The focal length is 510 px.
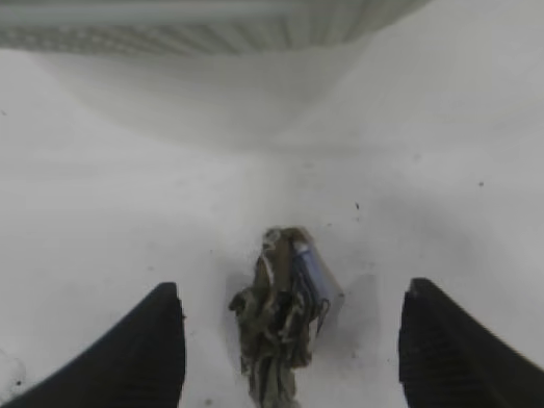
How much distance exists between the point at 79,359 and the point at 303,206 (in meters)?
0.071

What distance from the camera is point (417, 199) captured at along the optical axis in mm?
137

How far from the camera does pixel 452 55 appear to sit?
133 mm

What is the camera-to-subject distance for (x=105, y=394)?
0.077 meters

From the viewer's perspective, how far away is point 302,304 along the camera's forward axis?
12.8 cm

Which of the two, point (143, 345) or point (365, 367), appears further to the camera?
point (365, 367)

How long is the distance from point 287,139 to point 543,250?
75 millimetres

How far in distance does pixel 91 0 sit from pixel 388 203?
94mm

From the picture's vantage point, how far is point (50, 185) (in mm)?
148

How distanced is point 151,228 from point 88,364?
6.4 centimetres

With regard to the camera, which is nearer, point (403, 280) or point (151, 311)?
point (151, 311)

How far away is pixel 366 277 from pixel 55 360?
0.302 ft

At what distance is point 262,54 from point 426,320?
8.1cm

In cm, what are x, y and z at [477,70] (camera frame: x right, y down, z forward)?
(5.5, -3.5, 13.3)

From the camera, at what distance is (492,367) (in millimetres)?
81

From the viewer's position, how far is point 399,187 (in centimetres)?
13.8

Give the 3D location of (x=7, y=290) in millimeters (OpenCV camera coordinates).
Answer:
(-76, 25, 152)

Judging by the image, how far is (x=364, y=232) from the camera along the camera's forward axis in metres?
0.140

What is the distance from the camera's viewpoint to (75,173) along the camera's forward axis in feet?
0.482

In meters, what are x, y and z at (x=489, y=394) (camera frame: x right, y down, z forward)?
(0.031, 0.027, 0.073)
